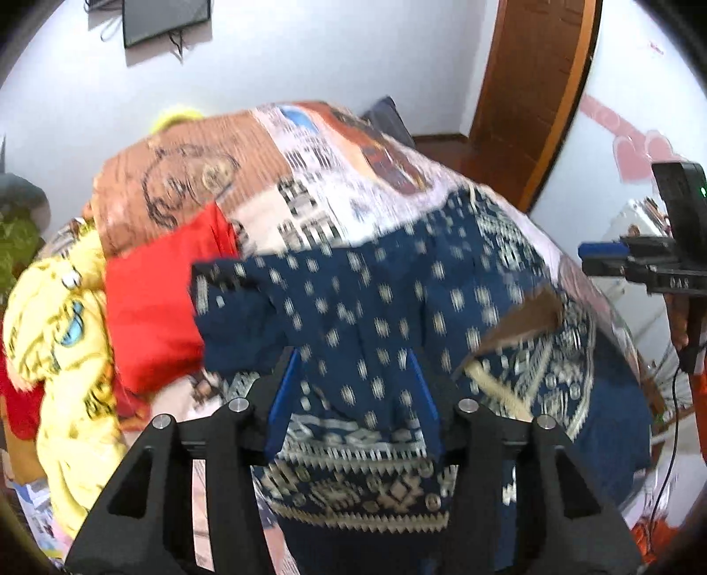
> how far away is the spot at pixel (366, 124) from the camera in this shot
71.0 centimetres
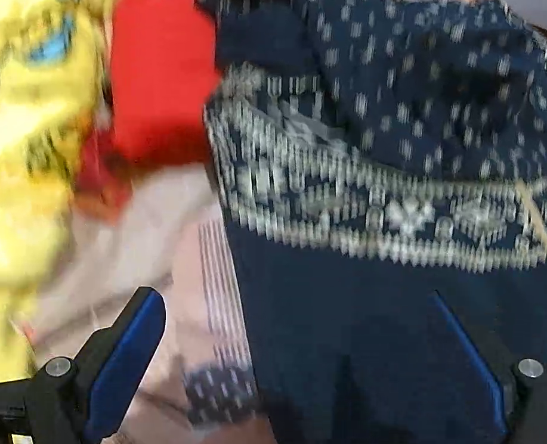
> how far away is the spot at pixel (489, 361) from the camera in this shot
7.0 centimetres
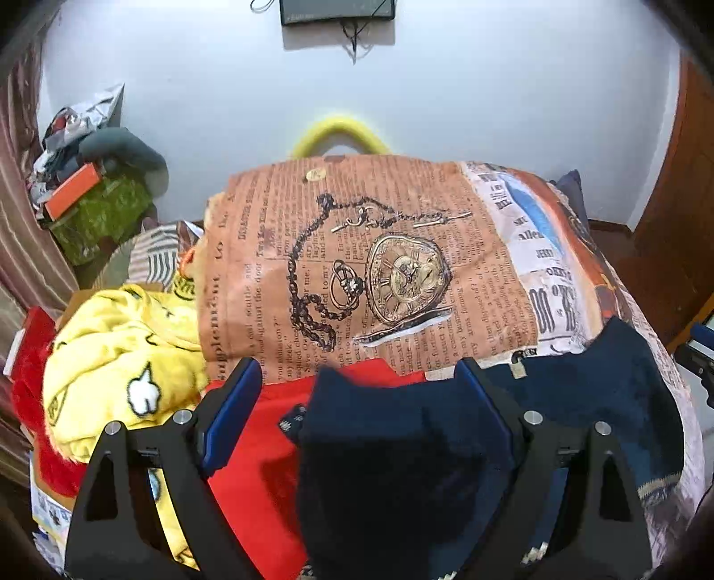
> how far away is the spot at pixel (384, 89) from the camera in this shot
87.0 centimetres
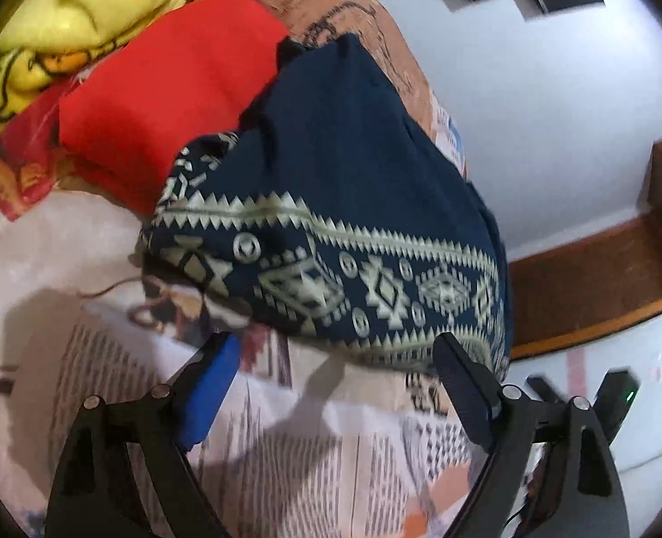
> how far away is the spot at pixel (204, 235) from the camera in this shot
10.0 centimetres
